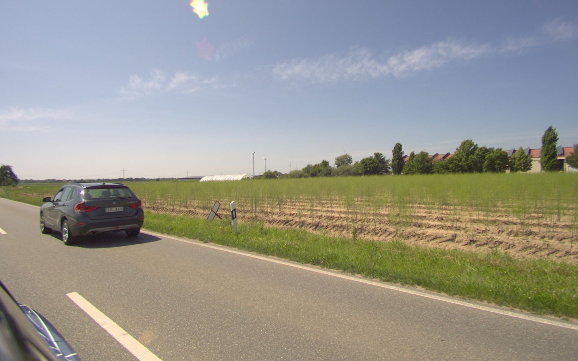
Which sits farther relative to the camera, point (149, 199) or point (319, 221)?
point (319, 221)

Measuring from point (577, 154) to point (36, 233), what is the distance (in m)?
89.9

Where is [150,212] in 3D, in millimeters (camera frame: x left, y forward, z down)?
(2921, 6555, 694)

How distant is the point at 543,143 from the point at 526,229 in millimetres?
80486

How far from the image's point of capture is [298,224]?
11127 mm

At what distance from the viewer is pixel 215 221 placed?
1178cm

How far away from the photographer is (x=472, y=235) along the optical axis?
7488 mm

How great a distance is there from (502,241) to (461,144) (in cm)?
8281

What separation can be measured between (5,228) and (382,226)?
42.8 ft

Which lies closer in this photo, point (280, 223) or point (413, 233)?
point (413, 233)

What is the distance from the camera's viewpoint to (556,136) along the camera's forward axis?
67.0 meters

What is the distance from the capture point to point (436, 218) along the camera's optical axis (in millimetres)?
11556

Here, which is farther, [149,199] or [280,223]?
[280,223]

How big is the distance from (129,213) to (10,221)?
1125 cm

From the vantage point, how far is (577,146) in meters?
65.5

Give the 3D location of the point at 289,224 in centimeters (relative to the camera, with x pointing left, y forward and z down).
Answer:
(-20, 1144, 168)

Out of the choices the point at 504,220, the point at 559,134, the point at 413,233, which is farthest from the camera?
the point at 559,134

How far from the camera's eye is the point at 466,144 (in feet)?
256

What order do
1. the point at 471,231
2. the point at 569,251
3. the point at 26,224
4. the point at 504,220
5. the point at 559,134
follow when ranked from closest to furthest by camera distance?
the point at 569,251
the point at 471,231
the point at 504,220
the point at 26,224
the point at 559,134

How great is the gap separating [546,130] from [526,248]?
83.4m

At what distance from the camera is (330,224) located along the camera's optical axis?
1034 centimetres

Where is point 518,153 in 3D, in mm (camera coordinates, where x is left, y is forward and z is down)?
(-55535, 71238, -6043)

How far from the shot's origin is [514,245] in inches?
270
